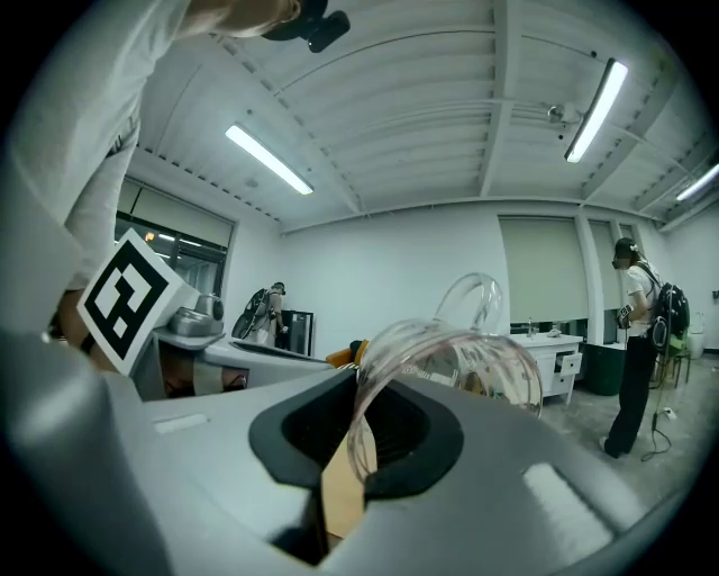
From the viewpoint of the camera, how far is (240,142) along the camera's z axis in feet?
3.429

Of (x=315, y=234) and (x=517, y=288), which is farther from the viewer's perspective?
(x=315, y=234)

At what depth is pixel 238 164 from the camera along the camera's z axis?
1.775m

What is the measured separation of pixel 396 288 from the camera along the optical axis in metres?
2.322

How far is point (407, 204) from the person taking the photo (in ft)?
7.378

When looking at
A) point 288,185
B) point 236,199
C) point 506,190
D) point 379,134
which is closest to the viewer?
point 379,134

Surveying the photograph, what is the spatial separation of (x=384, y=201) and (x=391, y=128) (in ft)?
3.789

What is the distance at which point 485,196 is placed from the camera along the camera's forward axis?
1.767m

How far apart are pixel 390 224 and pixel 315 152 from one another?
145.0 centimetres

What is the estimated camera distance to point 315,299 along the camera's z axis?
2.918 m

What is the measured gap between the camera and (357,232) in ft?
8.989

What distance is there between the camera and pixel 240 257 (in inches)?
108.67

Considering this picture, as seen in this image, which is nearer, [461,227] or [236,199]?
[461,227]

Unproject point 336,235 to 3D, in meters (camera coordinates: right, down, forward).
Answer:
(-0.399, -0.868, 2.931)

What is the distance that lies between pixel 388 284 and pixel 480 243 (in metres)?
1.357

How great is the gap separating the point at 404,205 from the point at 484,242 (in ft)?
3.923

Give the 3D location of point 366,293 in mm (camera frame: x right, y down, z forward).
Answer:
(114, 122, 2509)
